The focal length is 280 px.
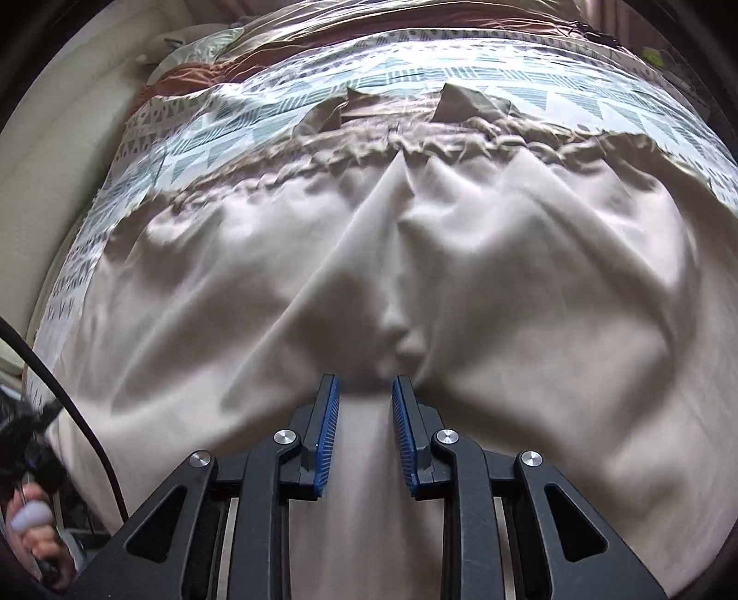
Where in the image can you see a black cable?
(79, 416)

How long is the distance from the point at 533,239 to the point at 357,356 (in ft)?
0.308

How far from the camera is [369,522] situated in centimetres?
9.1

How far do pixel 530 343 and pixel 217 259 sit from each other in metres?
0.166

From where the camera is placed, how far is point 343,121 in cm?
23.3

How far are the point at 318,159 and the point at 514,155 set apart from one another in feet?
0.446

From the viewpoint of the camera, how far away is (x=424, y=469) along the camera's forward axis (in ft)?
0.234

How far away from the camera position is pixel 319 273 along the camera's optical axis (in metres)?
0.131

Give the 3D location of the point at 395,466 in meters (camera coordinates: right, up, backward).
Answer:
(0.012, -0.057, -0.100)

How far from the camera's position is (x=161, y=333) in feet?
0.478

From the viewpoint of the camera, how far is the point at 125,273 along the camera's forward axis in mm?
190

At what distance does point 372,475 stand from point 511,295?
8.9 cm

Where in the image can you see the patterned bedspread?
[231,139]

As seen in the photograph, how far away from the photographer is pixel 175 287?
170 millimetres

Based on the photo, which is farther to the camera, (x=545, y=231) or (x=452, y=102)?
(x=452, y=102)

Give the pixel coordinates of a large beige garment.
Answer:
[508, 277]

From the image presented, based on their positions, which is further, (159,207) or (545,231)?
(159,207)

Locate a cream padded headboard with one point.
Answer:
(56, 162)

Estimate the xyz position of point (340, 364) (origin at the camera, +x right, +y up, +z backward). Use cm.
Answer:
(-1.0, -2.1, -12.2)

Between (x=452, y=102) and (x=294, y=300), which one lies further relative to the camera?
(x=452, y=102)

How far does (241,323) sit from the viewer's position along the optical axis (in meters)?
0.141
